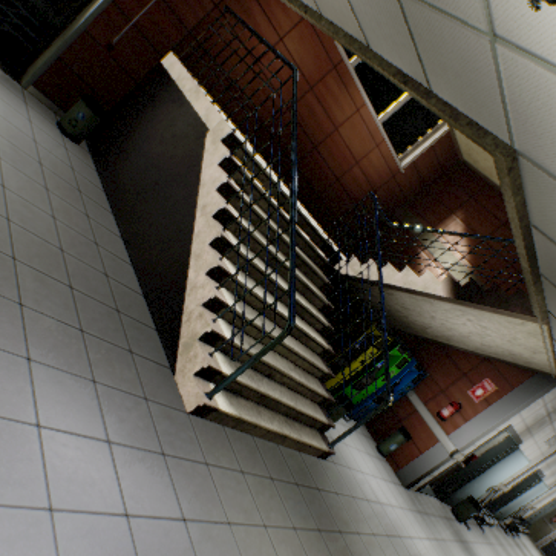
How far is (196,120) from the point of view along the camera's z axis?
6.22 m

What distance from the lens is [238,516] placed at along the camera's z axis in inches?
142

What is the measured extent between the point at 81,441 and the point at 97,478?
0.25 meters

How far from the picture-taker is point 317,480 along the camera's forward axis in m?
5.45

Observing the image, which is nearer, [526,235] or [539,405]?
[526,235]

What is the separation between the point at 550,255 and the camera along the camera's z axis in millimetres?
4470

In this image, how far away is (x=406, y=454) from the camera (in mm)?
8802

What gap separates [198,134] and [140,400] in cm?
358

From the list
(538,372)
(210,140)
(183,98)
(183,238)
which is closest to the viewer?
(183,238)

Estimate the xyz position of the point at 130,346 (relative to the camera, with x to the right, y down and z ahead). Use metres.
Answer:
(-1.24, 0.60, 4.13)

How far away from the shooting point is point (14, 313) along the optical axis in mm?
3207

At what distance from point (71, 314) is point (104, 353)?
1.26ft

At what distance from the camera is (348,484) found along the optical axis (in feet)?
20.3

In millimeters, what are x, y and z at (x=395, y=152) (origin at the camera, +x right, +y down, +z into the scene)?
(2466, -2572, 10424)

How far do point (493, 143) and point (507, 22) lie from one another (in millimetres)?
1226

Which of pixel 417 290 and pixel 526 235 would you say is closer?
pixel 526 235

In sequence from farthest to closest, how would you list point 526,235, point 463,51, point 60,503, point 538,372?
1. point 538,372
2. point 526,235
3. point 463,51
4. point 60,503

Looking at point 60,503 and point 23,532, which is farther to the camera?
point 60,503

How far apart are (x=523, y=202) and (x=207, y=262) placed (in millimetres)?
2877

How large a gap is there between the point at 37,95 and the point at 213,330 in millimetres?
4529

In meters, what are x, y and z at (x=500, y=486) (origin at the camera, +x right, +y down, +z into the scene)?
(5.82, 5.50, 12.36)

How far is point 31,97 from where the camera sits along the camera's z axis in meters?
6.66

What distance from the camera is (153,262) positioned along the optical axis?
543 centimetres
